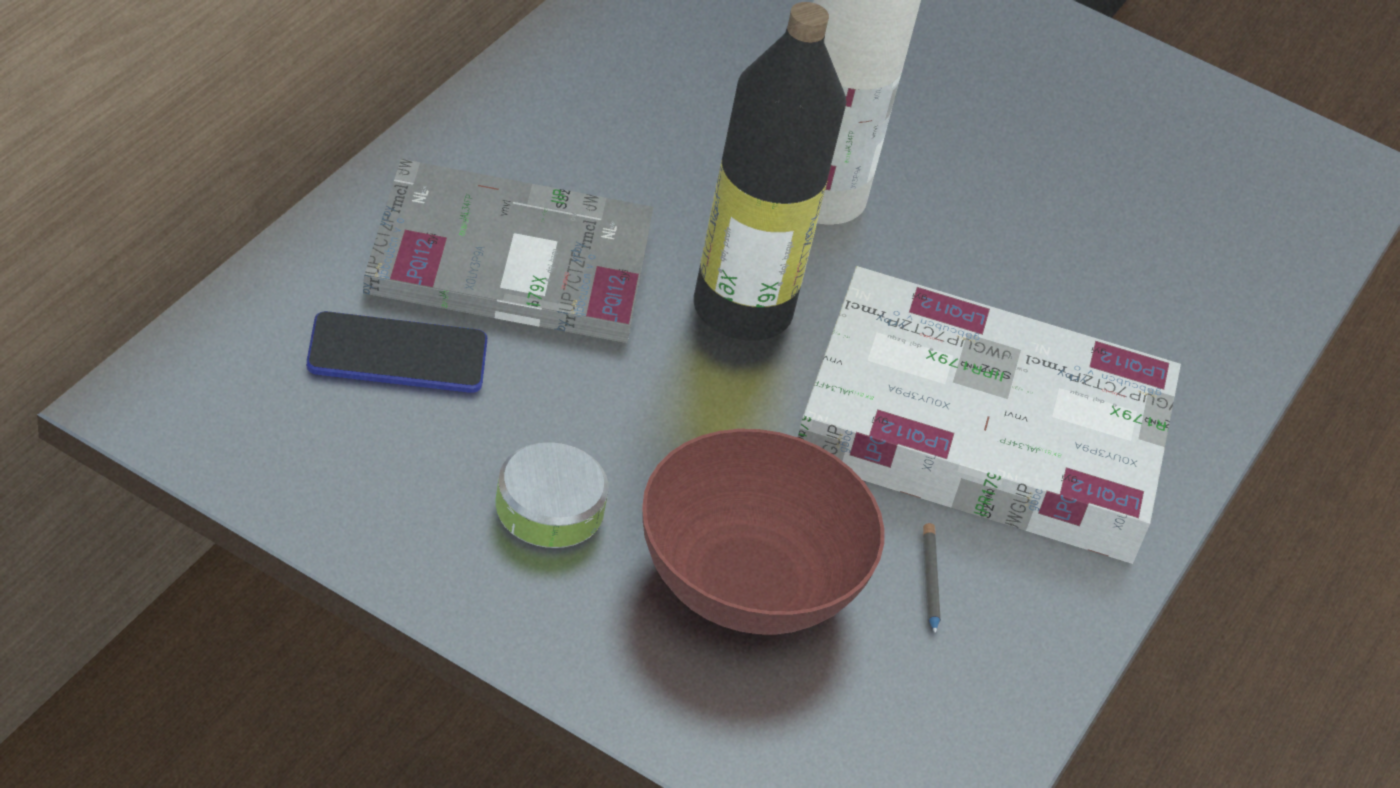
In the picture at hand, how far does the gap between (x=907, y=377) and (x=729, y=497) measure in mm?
192

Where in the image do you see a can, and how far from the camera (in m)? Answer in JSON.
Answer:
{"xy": [551, 495], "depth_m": 1.824}

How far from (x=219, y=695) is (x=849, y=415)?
872 mm

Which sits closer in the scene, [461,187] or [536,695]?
[536,695]

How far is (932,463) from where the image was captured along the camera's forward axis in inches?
74.73

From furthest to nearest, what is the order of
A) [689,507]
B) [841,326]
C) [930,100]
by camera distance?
[930,100], [841,326], [689,507]

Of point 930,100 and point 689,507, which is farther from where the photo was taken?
point 930,100

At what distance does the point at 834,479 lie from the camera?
1852mm

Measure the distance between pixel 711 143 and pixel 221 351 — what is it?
52.2 cm

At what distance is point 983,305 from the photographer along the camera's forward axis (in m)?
2.026

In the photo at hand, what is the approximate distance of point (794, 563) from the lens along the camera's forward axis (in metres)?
1.853

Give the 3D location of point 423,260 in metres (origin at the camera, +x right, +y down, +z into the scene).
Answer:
(-0.232, -0.112, 2.004)

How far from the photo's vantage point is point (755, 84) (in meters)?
1.867

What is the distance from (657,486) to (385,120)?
0.798 meters

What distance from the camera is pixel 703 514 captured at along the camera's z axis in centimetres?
186.0

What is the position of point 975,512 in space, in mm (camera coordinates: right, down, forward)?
(221, 95, 1922)

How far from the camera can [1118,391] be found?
1977mm

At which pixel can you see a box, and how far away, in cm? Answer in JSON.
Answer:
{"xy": [994, 413], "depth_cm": 193.7}

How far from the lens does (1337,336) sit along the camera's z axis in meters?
3.116
